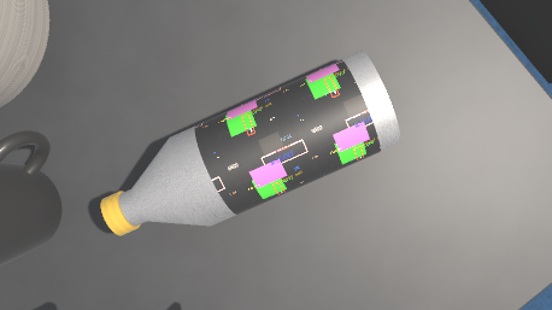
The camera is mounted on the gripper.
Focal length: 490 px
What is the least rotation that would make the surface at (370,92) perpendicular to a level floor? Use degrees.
~84 deg
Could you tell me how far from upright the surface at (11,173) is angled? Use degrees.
~3 deg
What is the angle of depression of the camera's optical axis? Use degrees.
~85 deg
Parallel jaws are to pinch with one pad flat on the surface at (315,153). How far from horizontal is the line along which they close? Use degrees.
~59 deg
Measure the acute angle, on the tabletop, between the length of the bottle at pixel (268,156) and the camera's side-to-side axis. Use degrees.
~24 deg
